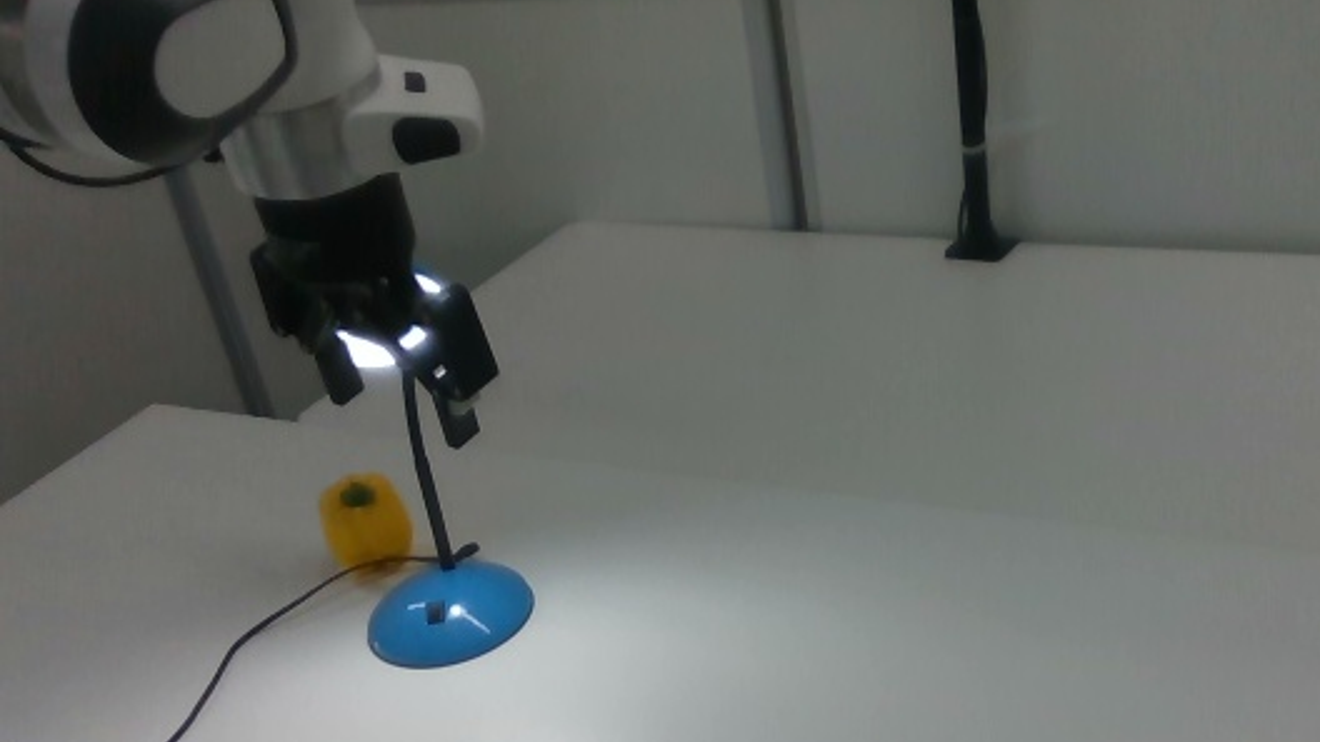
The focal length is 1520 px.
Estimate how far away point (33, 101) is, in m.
0.634
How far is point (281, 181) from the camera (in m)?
0.746
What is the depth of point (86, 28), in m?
0.611
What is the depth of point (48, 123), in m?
0.642
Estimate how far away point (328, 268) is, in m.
0.788
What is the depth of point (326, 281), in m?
0.793
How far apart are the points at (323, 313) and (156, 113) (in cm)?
21.1
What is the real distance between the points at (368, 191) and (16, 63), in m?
0.186
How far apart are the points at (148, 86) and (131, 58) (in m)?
0.012
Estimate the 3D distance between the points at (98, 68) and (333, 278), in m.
0.188
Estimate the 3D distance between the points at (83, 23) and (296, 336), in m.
0.296
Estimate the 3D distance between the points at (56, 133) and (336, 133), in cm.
13.2
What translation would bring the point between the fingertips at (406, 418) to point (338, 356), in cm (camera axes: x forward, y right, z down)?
-0.1, -4.0, -3.7
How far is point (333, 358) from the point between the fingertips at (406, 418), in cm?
5.5
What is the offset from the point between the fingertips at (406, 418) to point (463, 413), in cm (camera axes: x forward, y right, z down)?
-4.2, 4.4, 0.1
